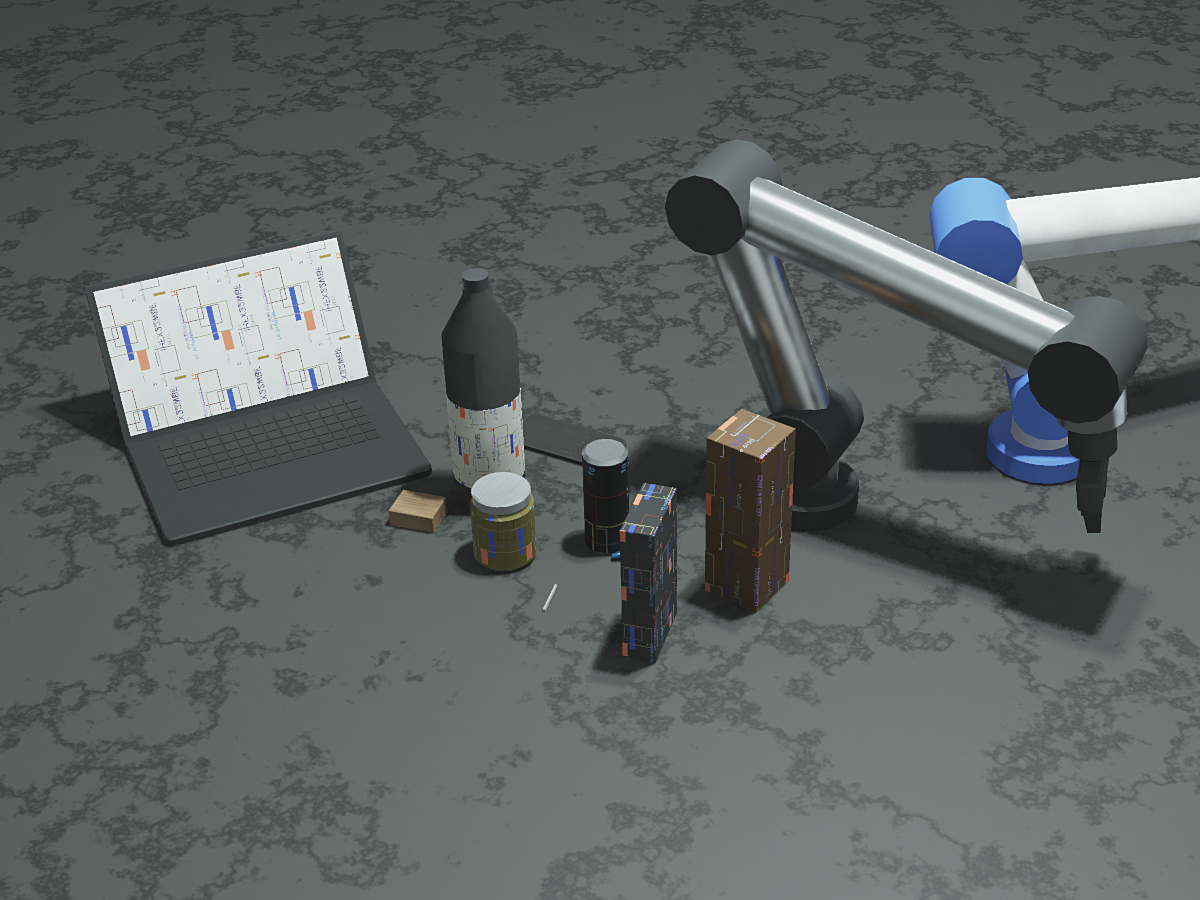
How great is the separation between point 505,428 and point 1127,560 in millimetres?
741

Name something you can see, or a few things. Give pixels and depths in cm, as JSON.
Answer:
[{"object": "box", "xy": [748, 509], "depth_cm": 195.8}, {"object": "can", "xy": [605, 494], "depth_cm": 207.1}]

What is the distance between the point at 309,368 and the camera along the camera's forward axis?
94.22 inches

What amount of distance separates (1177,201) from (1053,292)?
1.495ft

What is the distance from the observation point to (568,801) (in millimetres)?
1798

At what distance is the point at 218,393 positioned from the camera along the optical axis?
235.3 cm

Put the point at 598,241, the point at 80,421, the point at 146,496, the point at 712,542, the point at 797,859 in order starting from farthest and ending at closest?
1. the point at 598,241
2. the point at 80,421
3. the point at 146,496
4. the point at 712,542
5. the point at 797,859

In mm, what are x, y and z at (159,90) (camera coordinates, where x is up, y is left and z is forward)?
(655, 803, 3283)

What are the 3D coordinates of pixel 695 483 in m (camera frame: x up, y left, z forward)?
(-0.042, -0.119, 2.238)

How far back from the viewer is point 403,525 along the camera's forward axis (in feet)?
7.13

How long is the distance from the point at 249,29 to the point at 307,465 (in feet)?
5.04

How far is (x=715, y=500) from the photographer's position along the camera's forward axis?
1.98 meters

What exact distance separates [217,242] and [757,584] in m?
1.20

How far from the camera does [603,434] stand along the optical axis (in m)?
2.32

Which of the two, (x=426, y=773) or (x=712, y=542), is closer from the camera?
(x=426, y=773)

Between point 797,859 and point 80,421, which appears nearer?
point 797,859

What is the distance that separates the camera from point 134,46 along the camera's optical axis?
136.21 inches

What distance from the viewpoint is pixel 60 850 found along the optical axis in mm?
1760
